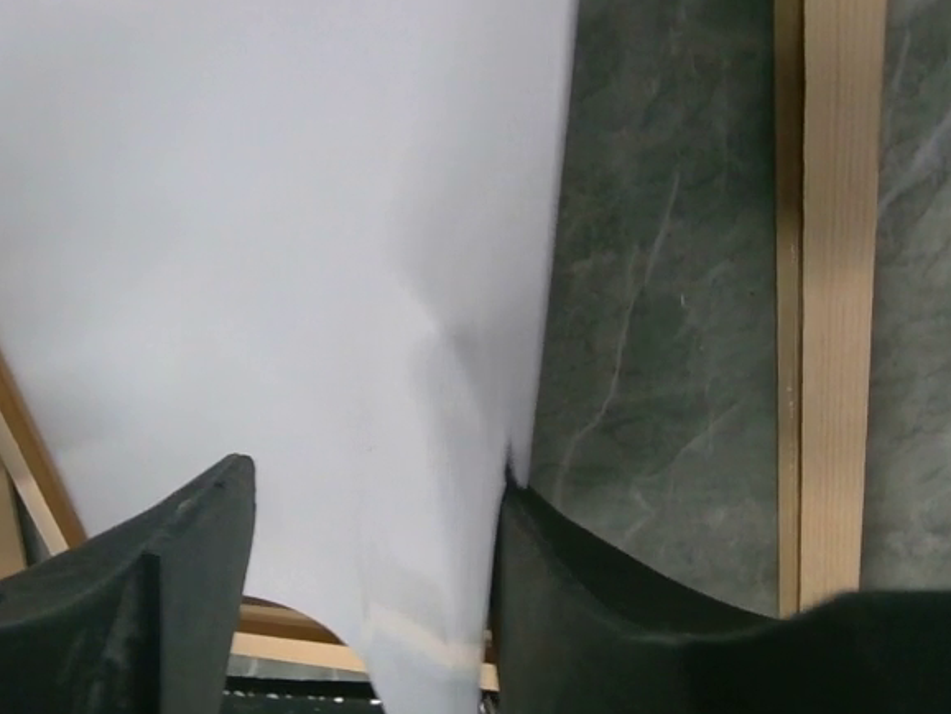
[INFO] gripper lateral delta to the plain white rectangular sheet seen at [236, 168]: 4.4 centimeters to the left
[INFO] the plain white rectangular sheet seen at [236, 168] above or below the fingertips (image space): above
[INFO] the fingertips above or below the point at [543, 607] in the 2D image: above
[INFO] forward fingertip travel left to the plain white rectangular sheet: 11.6 centimeters
